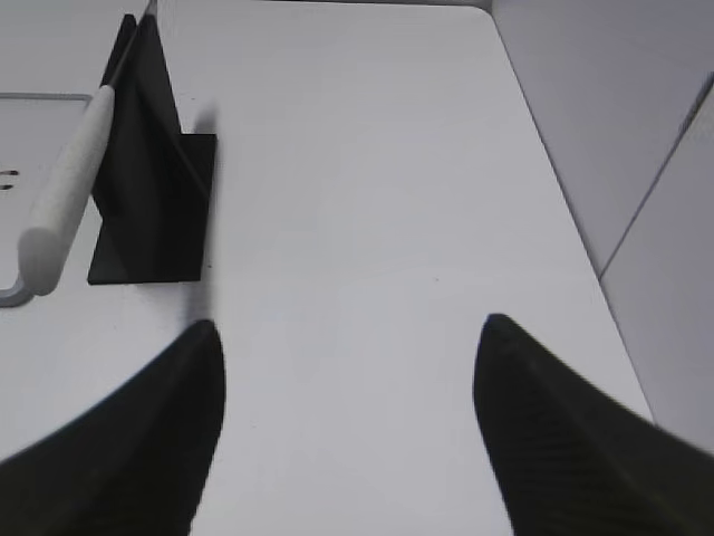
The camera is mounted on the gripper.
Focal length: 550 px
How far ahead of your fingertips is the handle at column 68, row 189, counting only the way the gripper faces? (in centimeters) 15.1 cm more.
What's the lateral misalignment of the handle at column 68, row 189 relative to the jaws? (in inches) Looks like 5.2 in left.
